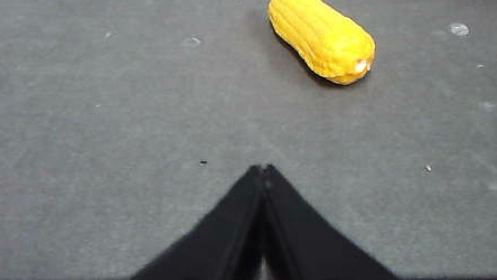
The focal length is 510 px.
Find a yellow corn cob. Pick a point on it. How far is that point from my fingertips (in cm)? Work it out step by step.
Where the fingertips would meet: at (265, 201), depth ≈ 12.3 cm
Yellow corn cob: at (320, 36), depth ≈ 36.7 cm
Forward = object depth - fingertip depth = 36.7 - 12.3 = 24.4 cm
Right of the fingertips ≈ 4.2 cm
Down from the fingertips ≈ -6.0 cm
Straight-line distance = √(forward² + right² + down²) = √(24.4² + 4.2² + (-6.0)²) = 25.5 cm
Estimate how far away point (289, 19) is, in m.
0.406
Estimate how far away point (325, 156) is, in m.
0.311
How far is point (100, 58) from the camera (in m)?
0.409
